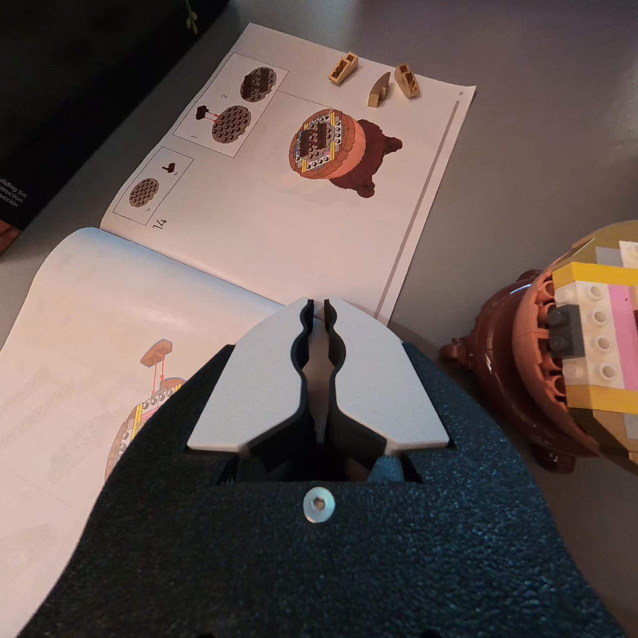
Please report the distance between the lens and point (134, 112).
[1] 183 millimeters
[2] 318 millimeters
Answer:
[1]
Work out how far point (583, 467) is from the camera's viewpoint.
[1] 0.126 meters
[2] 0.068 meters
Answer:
[1]
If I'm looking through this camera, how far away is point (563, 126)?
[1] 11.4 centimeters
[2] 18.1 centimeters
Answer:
[2]
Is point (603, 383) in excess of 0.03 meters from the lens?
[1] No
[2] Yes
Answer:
[2]
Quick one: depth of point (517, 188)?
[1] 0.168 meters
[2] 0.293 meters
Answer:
[1]
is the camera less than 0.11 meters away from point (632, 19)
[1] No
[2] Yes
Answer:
[1]
